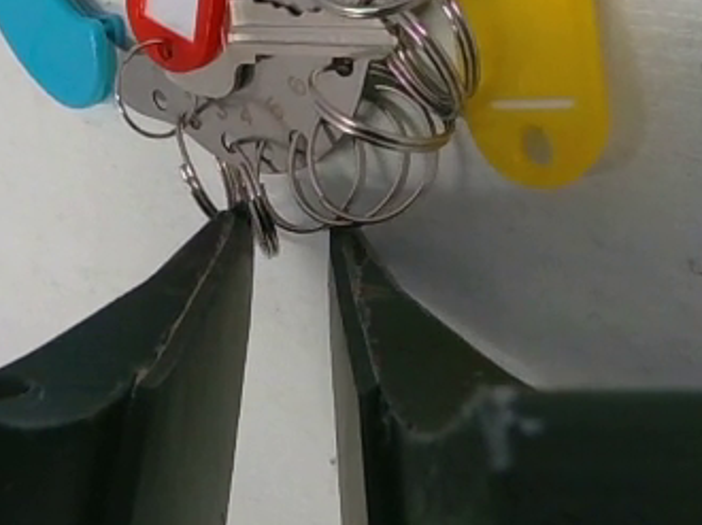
To stop the yellow tag at x=539, y=107 from being pushed sideways into the small silver key at x=264, y=32, which side of the yellow tag at x=539, y=107 should a stopper go on, right or left, as the camera sees it?
[A] right
[B] left
[B]

If you reflected this image in a mirror held along its bottom edge, would the reflection show the small silver key at x=264, y=32 to the right or left of the yellow tag at x=539, y=107?
[A] right
[B] left
[B]

